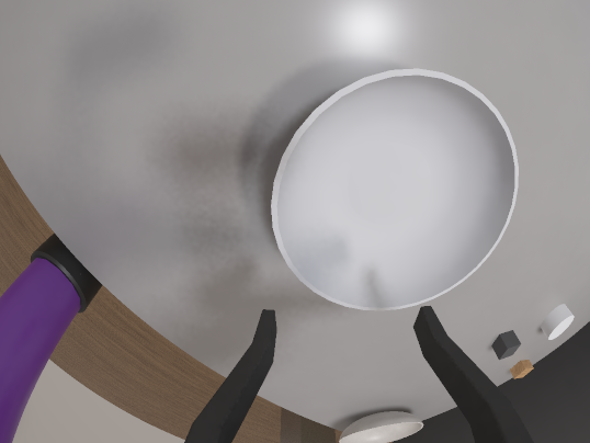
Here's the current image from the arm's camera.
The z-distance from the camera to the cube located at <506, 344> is 251 mm.
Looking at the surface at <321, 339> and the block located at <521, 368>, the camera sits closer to the surface at <321, 339>.
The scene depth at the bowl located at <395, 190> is 169 mm.
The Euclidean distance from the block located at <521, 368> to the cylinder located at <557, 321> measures 148 mm.
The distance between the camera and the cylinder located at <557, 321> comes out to 239 mm.
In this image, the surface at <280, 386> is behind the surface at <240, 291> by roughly 91 mm.
